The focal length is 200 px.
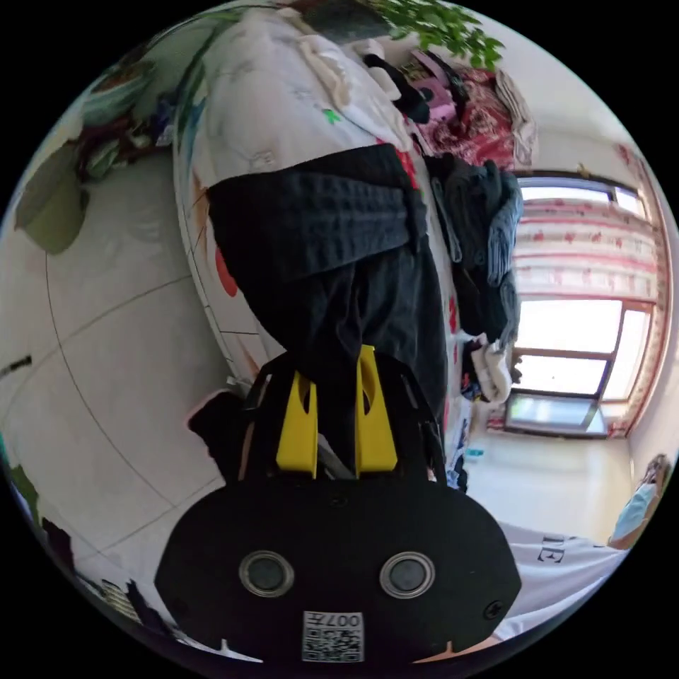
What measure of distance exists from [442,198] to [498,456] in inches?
105.31

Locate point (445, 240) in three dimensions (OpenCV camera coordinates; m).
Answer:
(0.348, -0.354, 0.574)

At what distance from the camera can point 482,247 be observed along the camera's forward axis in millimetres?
522

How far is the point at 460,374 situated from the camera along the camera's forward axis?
87.9cm

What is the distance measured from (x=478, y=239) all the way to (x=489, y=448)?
99.69 inches

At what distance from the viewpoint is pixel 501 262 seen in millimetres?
505

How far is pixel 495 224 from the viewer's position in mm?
387

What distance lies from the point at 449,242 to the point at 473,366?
614mm

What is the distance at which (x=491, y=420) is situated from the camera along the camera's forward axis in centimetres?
209.2

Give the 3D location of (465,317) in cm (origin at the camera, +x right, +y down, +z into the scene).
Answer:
(52.9, -11.6, 76.7)

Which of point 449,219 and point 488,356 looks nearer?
point 449,219

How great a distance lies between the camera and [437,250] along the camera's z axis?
0.488m

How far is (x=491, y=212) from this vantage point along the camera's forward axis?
393 millimetres

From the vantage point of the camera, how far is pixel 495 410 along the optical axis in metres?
2.140

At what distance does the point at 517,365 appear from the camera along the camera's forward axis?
1.920 m

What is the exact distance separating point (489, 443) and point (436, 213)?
267.3 cm

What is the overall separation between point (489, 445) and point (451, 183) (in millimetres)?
2738

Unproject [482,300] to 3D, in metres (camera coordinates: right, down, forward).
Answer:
(0.562, -0.176, 0.676)

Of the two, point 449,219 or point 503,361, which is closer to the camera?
point 449,219

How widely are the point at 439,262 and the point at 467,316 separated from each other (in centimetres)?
37.9
